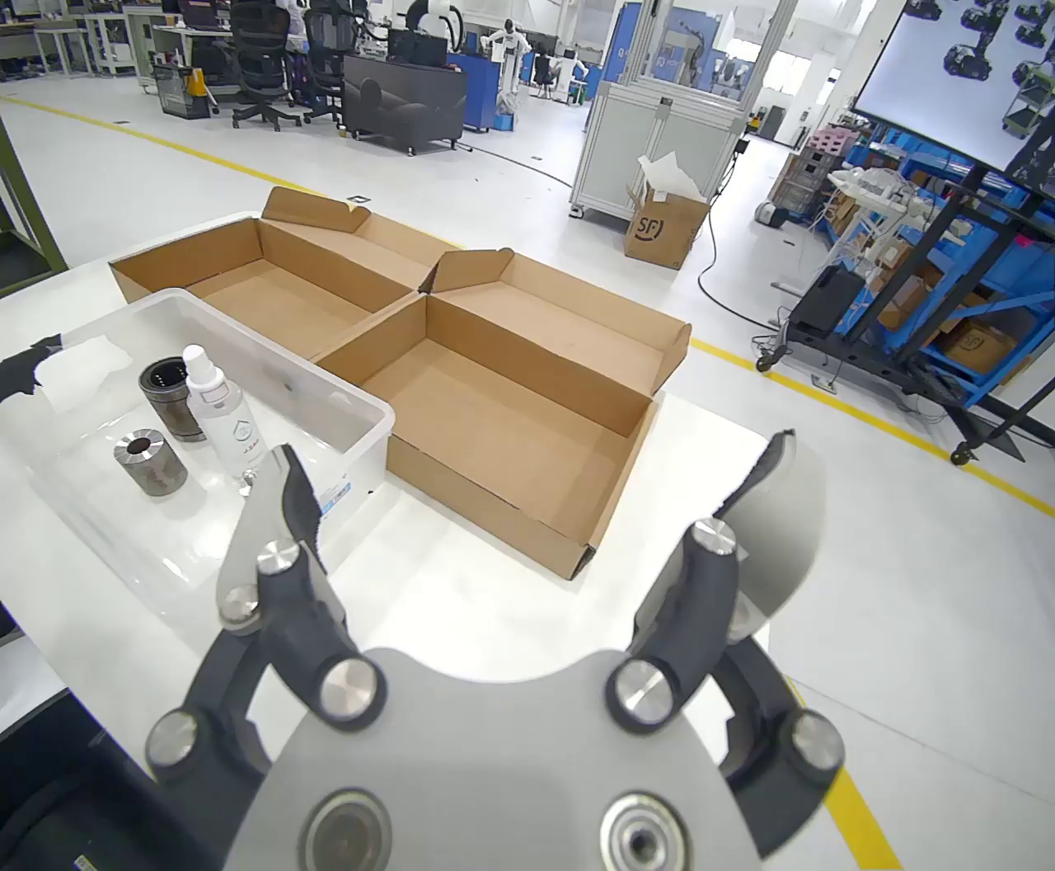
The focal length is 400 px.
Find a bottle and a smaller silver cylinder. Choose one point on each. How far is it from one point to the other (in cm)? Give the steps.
Bottle: at (218, 403), depth: about 30.4 cm
Smaller silver cylinder: at (144, 454), depth: about 31.4 cm
Offset in the image plane: about 8.7 cm
Depth offset = 31.4 - 30.4 = 1.0 cm
Total distance = sqrt(offset in the image plane^2 + depth offset^2) = sqrt(8.7^2 + 1.0^2) = 8.8 cm
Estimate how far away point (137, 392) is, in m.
0.39
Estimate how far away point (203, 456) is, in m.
0.38
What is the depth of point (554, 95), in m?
5.60
